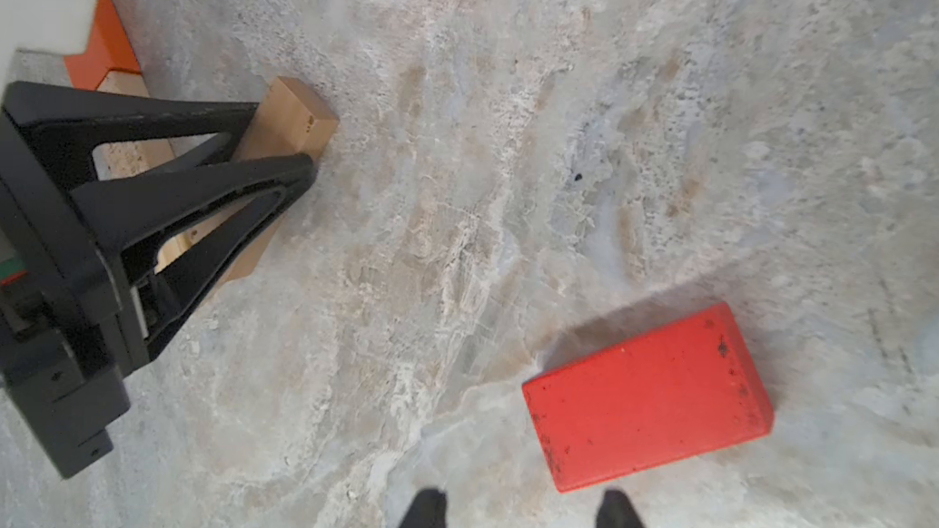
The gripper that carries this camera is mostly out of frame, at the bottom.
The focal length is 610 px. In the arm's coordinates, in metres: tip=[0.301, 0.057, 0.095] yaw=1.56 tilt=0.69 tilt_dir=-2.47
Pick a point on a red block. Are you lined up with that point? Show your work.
Red block: pixel (665, 397)
Going straight down, the gripper lands at: (657, 401)
Error right in the picture ≈ 0.002 m
Error up in the picture ≈ 0.001 m
Picture right, in the arm's axes = (cos(yaw), sin(yaw)) = (cos(1.56), sin(1.56)) = (0.011, 1.000)
Picture up, in the arm's axes = (-sin(yaw), cos(yaw)) = (-1.000, 0.011)
Move = error right × picture right + error up × picture up = 0.002 × (0.011, 1.000) + 0.001 × (-1.000, 0.011) = (-0.001, 0.002) m
New position = tip + move = (0.301, 0.057) + (-0.001, 0.002) = (0.300, 0.059) m
Length of the move = √((-0.001)² + 0.002²) = 0.002 m
Lined up (within 0.02 m)? 0.002 < 0.02, so yes
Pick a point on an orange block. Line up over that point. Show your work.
Orange block: pixel (107, 53)
Going straight down, the gripper lands at: (657, 401)
Error right in the picture ≈ -0.250 m
Error up in the picture ≈ 0.110 m
Picture right, in the arm's axes = (cos(yaw), sin(yaw)) = (cos(1.56), sin(1.56)) = (0.011, 1.000)
Picture up, in the arm's axes = (-sin(yaw), cos(yaw)) = (-1.000, 0.011)
Move = error right × picture right + error up × picture up = -0.250 × (0.011, 1.000) + 0.110 × (-1.000, 0.011) = (-0.113, -0.249) m
New position = tip + move = (0.301, 0.057) + (-0.113, -0.249) = (0.188, -0.192) m
Length of the move = √((-0.113)² + (-0.249)²) = 0.273 m
Lined up before the move (within 0.02 m)? 0.273 ≥ 0.02, so no
